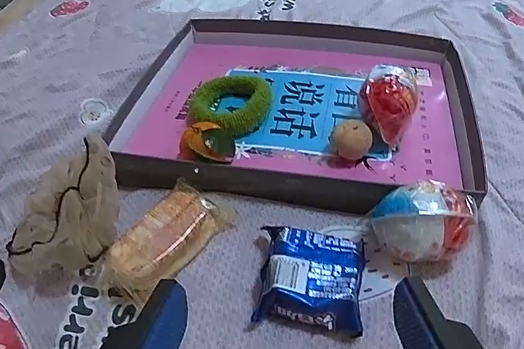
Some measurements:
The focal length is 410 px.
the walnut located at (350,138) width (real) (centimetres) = 3
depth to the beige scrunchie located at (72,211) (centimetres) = 23
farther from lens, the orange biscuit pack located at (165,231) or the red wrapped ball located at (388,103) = red wrapped ball
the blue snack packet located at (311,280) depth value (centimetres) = 22
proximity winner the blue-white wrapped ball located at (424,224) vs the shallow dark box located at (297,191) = blue-white wrapped ball
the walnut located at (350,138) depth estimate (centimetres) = 31
